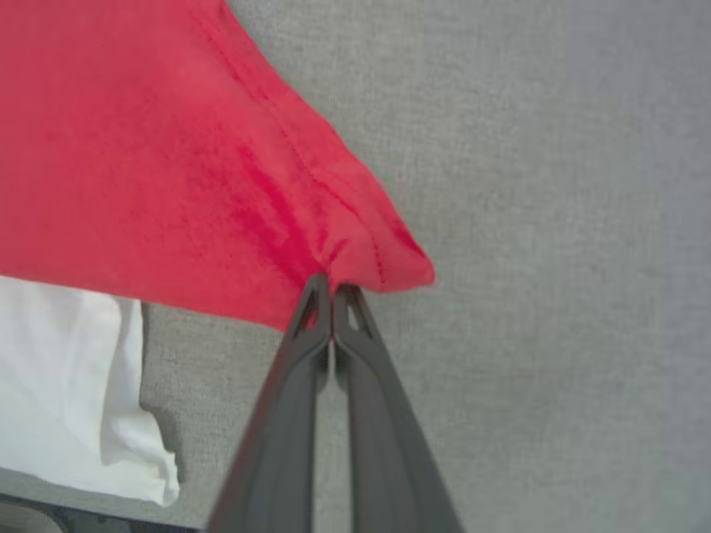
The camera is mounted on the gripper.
(1) Which is at a greater distance from the camera, pixel (115, 149) or pixel (623, 391)?
Solution: Pixel (623, 391)
(2) What distance is pixel (373, 18) from the camera at?
Solution: 5.6 in
(3) please estimate depth for pixel (455, 230)
Solution: 5.9 in
(4) Say the depth of pixel (465, 369).
Solution: 6.2 in
(5) Find the real distance, not the image one, between pixel (623, 391) and pixel (373, 18).
Solution: 7.5 in
(6) depth from camera for pixel (527, 258)
Solution: 6.1 in
